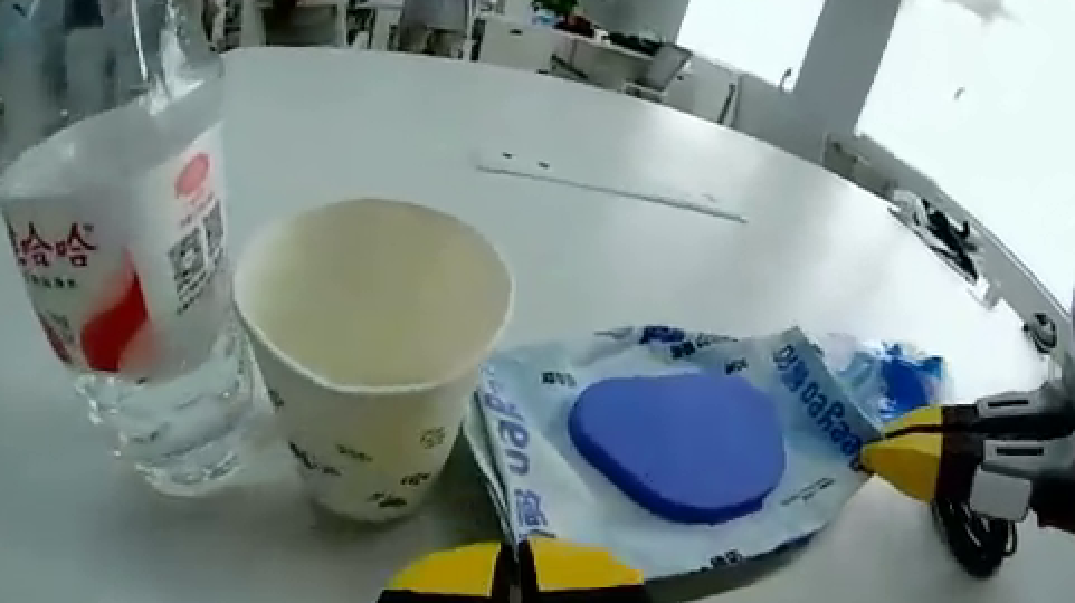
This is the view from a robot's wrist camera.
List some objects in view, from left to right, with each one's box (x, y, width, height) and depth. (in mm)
white paper cup: [235, 199, 277, 324]; 139 mm
office chair: [261, 4, 85, 43]; 1698 mm
white plastic strip: [472, 147, 274, 76]; 488 mm
blue oval object: [568, 373, 219, 152]; 178 mm
office chair: [626, 42, 67, 61]; 2656 mm

